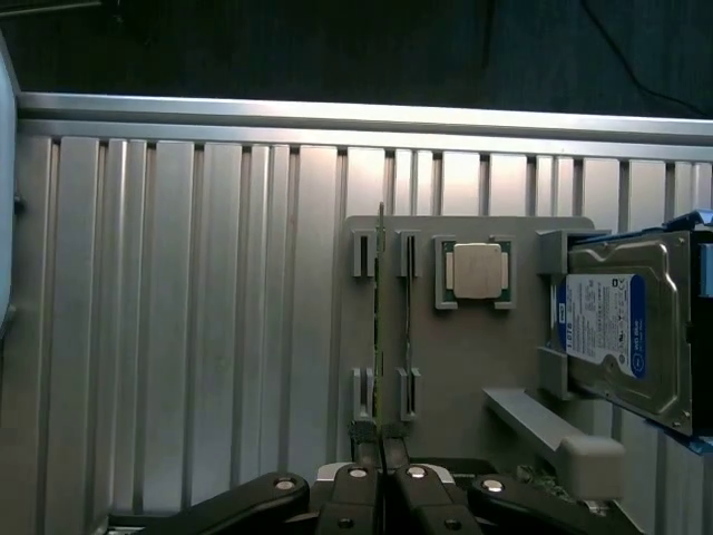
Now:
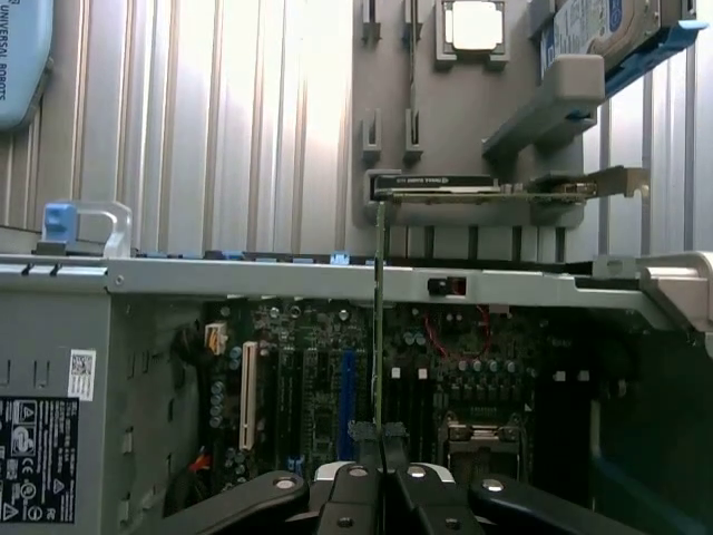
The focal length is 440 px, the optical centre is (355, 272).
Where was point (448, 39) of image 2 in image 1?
[448, 285]
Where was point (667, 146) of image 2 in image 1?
hidden
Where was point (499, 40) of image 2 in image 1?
[505, 286]
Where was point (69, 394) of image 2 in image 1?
out of view
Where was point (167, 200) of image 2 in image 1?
[141, 453]
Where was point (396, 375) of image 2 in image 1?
out of view
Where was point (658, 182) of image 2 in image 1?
hidden
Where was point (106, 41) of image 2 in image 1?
[72, 276]
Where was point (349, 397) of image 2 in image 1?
out of view
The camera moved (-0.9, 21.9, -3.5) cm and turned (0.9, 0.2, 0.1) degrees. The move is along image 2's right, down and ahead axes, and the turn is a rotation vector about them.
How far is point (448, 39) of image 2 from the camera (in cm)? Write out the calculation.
In image 1: (448, 285)
Lens distortion: small
Without the rotation = (448, 285) rotated by (-0.9, -0.2, -0.1) degrees = (446, 292)
Disparity in y = 292 - 39 = 253 px
Pixels from centre = 292 - 272 = 20 px
Depth = (focal length × move down - pixels from centre × move ahead) / disparity = (440 × 21.9 - 20 × (-3.5)) / 253 = (9636 - (-70)) / 253 = 9706 / 253 = 38.4 cm
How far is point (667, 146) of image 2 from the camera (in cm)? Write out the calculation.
In image 1: hidden, so can't triangulate
Estimated depth ≈ 40.2 cm
